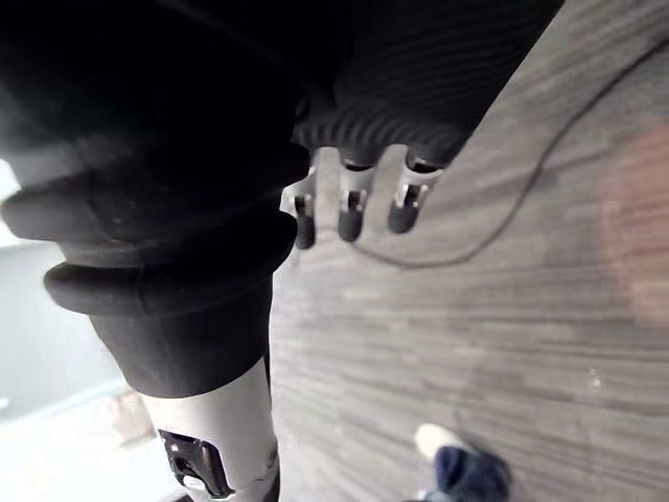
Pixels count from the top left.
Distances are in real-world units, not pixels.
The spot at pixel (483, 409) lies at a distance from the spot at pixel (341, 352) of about 530 millimetres.
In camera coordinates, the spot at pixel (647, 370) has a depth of 505 millimetres.
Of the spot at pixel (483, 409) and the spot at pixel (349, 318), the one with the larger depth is the spot at pixel (349, 318).
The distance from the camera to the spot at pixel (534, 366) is 644 millimetres.
